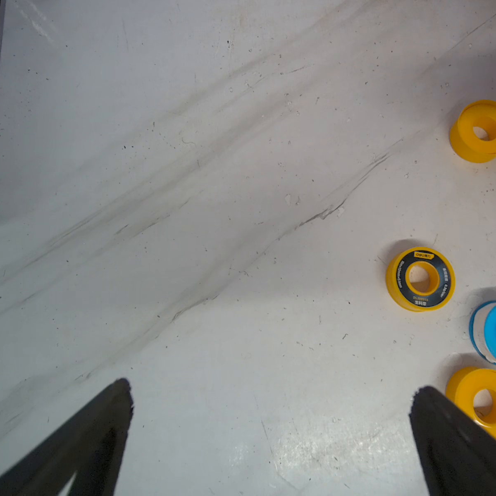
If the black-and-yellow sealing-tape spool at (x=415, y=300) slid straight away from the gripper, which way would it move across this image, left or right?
right

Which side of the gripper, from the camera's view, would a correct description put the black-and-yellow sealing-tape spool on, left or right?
right

